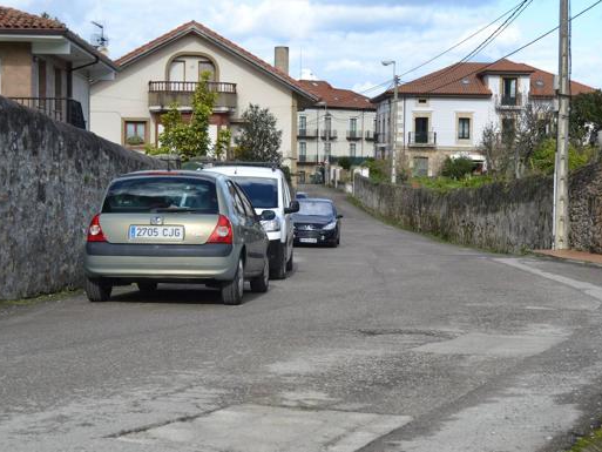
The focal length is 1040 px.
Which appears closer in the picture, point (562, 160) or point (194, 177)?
point (194, 177)

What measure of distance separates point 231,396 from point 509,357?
9.34 feet

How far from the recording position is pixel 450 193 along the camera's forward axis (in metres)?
41.6

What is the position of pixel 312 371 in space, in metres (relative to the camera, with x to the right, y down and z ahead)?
(0.08, 1.05, 7.51)

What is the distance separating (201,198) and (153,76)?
44.9 metres

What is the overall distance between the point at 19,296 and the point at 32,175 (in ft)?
5.02

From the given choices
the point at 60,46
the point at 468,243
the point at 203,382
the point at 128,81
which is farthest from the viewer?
the point at 128,81

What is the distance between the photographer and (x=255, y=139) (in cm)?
5328

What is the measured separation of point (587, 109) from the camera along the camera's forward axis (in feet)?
217

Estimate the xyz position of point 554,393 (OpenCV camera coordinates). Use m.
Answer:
(1.66, 1.10, 6.83)

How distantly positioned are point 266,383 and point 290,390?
26cm

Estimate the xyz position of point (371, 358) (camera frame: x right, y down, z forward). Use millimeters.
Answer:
(554, 1044, 8188)

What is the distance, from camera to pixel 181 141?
3481 centimetres

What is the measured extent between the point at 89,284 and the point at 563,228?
18075 millimetres

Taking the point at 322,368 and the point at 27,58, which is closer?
the point at 322,368

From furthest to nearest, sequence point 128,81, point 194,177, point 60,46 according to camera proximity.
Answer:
point 128,81
point 60,46
point 194,177

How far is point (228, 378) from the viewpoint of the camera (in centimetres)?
713

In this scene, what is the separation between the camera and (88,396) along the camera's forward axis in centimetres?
642

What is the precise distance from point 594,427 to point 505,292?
8.75 meters

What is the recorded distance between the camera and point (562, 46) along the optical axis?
90.4ft

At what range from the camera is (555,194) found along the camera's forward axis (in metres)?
27.5

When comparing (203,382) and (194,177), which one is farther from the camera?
(194,177)

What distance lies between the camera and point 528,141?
55614 mm
